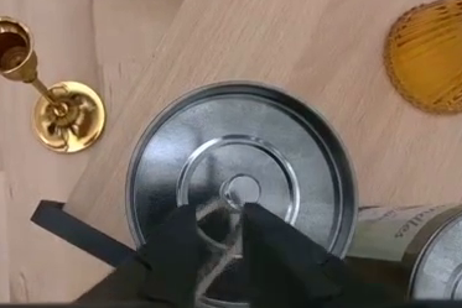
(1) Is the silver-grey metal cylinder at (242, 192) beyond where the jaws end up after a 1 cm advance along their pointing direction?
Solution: yes
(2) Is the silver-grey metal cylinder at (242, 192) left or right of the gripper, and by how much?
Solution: That's 0.9 cm right.
